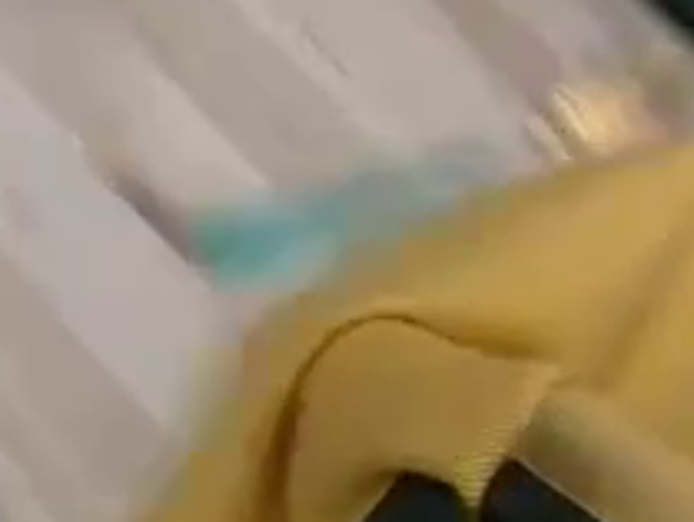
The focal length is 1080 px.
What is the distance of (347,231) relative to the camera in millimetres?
392

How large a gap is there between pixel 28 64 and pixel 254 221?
105mm

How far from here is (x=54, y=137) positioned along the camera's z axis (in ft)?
1.284

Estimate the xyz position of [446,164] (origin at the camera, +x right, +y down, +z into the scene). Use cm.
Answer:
(3.8, -3.6, 41.1)

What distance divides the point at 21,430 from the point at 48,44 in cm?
15.2

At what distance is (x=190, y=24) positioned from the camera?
1.392 feet

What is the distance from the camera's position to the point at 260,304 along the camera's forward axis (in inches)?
14.68

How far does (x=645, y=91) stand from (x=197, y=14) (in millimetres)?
175

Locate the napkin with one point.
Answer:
(446, 400)

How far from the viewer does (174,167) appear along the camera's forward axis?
0.393 meters

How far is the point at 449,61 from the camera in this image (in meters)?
0.435

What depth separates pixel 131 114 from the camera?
40.1 centimetres

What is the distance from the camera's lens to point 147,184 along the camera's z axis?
388 millimetres

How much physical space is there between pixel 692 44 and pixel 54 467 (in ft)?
1.010

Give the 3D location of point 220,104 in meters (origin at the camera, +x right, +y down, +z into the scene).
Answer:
(-0.047, -0.058, 0.409)
